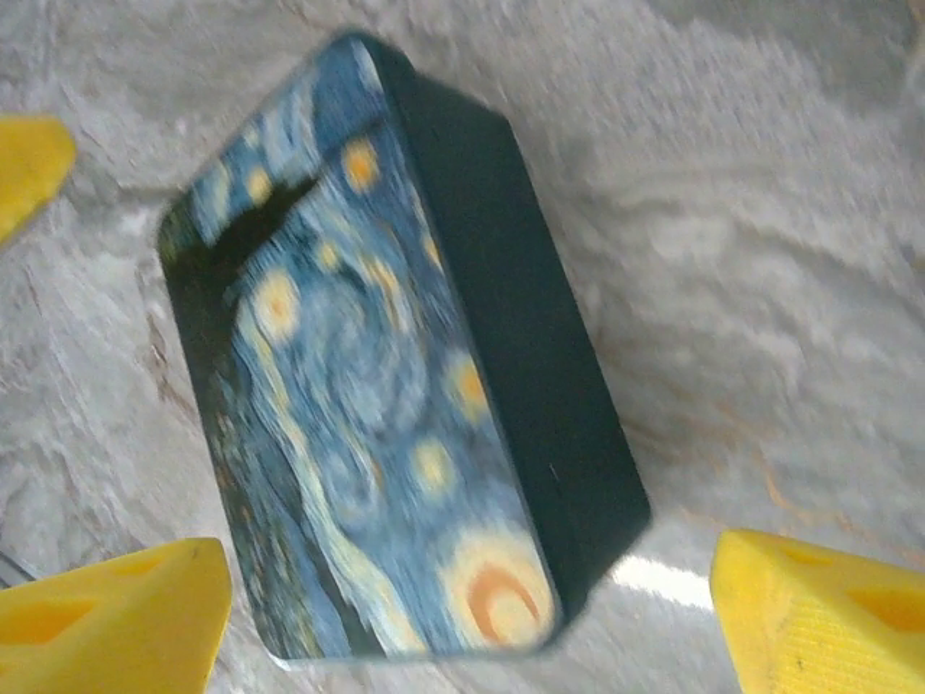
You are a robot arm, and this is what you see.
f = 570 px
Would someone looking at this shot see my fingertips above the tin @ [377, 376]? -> no
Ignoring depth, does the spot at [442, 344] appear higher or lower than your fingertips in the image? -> higher
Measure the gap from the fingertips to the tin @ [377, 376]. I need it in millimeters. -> roughly 73 millimeters
